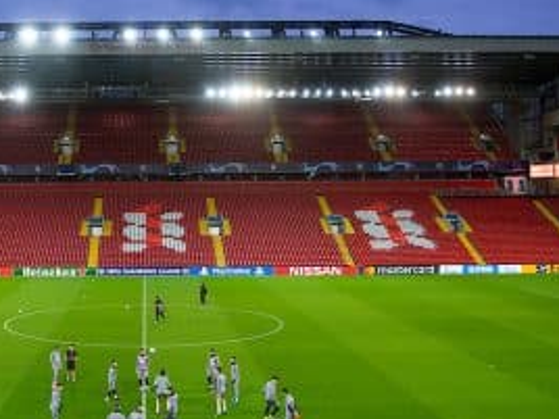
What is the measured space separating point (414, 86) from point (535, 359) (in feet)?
158

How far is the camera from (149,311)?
39.2m

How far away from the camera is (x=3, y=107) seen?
71.8 meters

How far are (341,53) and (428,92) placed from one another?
1871cm

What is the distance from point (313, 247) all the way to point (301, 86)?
19.0 metres

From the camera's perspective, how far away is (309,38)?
60823 millimetres

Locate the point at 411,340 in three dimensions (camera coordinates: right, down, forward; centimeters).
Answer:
(499, 505, 3300)

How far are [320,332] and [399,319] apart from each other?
4.99m

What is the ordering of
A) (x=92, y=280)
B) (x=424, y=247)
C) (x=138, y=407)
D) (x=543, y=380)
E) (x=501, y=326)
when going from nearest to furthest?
1. (x=138, y=407)
2. (x=543, y=380)
3. (x=501, y=326)
4. (x=92, y=280)
5. (x=424, y=247)

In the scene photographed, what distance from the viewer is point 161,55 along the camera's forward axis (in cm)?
5988

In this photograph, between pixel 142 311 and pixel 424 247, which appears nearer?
pixel 142 311

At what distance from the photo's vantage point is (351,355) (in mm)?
30019

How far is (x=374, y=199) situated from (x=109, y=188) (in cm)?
2181

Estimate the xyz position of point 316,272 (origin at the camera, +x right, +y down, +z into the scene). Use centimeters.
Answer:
(236, 423, 5679)

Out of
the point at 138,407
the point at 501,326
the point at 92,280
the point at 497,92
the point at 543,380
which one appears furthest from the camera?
the point at 497,92

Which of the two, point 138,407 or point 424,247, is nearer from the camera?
point 138,407

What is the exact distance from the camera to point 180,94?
74662 millimetres

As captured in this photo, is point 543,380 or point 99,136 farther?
point 99,136

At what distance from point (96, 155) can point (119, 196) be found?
4.85 metres

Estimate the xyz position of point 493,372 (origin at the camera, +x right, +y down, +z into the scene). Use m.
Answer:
(6.74, 5.20, 27.97)

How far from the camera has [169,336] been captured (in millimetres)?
32645

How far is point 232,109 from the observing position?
75.0 m

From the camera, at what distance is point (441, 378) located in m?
26.9
